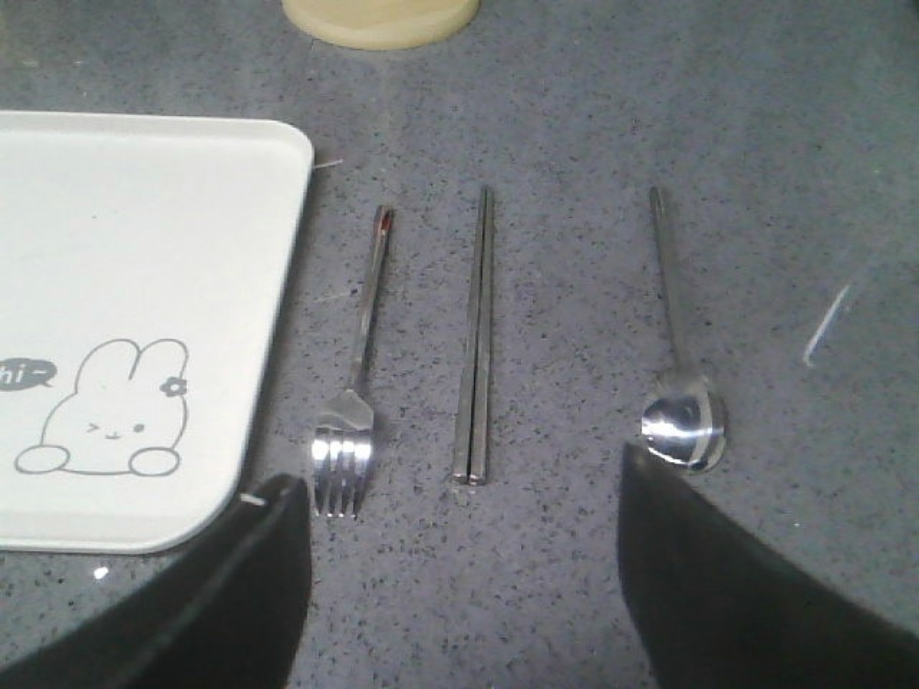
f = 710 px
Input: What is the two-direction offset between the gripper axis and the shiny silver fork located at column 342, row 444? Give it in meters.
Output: 0.053 m to the left / 0.083 m down
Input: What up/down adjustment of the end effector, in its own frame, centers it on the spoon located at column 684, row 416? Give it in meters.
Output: 0.077 m down
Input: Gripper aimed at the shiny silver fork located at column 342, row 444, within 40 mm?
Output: Nope
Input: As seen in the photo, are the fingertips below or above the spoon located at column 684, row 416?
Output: Below
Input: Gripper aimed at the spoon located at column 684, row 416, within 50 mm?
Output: Nope
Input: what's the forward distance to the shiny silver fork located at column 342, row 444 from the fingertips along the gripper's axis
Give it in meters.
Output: About 0.169 m
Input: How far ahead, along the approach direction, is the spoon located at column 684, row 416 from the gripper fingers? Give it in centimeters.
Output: About 18.5 cm
